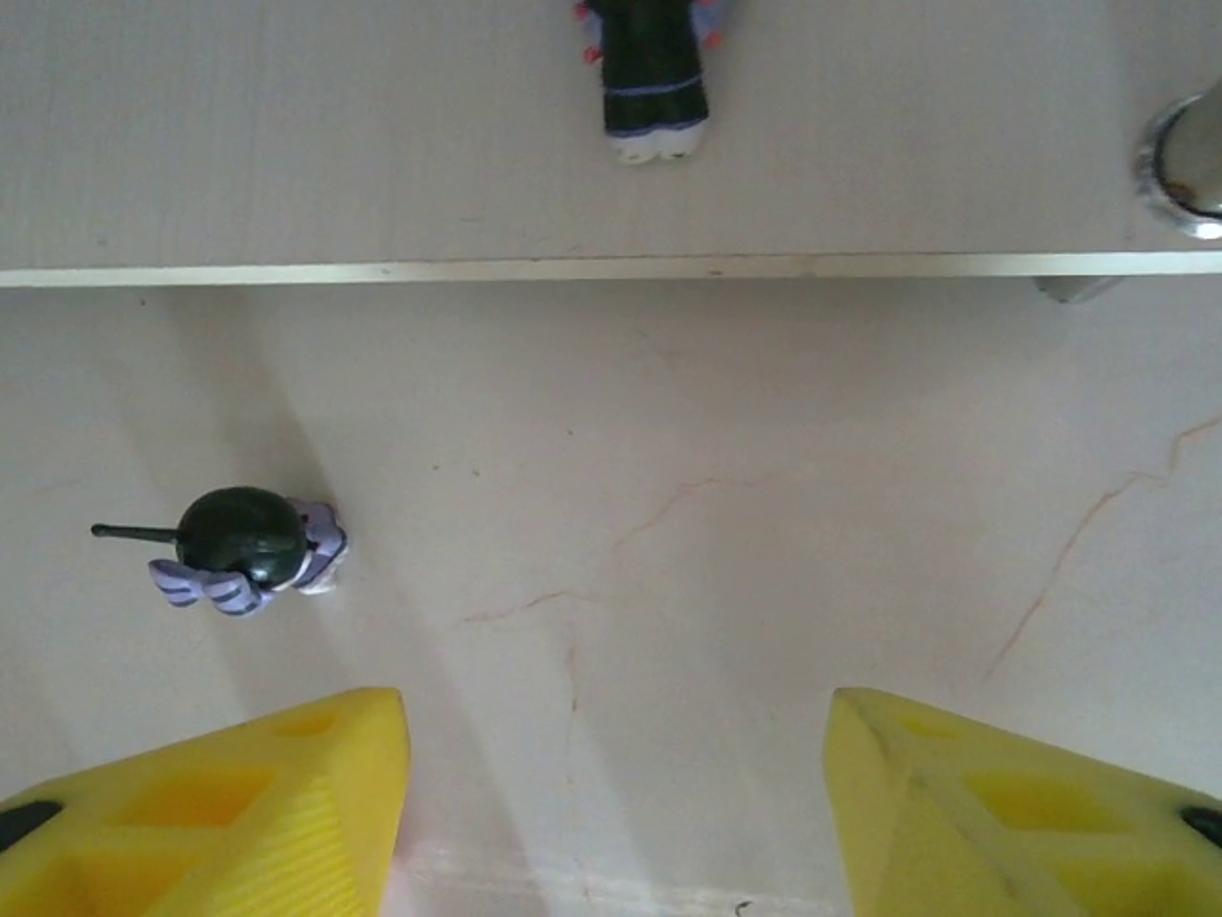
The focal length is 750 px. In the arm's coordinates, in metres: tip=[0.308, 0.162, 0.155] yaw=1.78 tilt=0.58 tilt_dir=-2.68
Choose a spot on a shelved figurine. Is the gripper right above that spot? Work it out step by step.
Shelved figurine: pixel (249, 543)
Where the gripper would land: (687, 606)
Error right in the image ≈ -0.120 m
Error up in the image ≈ 0.019 m
Image right, in the arm's axes = (cos(yaw), sin(yaw)) = (cos(1.78), sin(1.78)) = (-0.208, 0.978)
Image up, in the arm's axes = (-sin(yaw), cos(yaw)) = (-0.978, -0.208)
Move = error right × image right + error up × image up = -0.120 × (-0.208, 0.978) + 0.019 × (-0.978, -0.208) = (0.006, -0.121) m
Goal = tip + move = (0.308, 0.162) + (0.006, -0.121) = (0.314, 0.041) m
Distance to move = √(0.006² + (-0.121)²) = 0.121 m
Lined up (within 0.02 m)? 0.121 ≥ 0.02, so no
